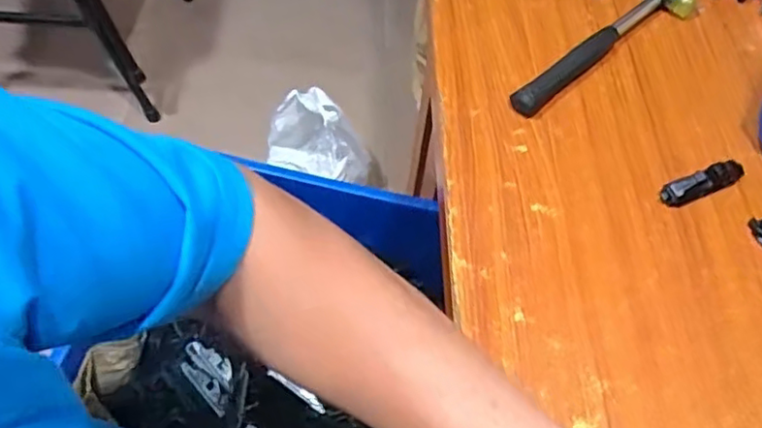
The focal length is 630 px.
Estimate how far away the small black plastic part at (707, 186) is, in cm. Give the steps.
Endpoints: (660, 200), (742, 166)
Actual size ~ 6.8 cm
Size in pixels = sqrt((742 - 660)**2 + (200 - 166)**2) = 89 px
Depth = focal length * actual size / size in pixels = 630 * 6.8 / 89 = 48.1 cm
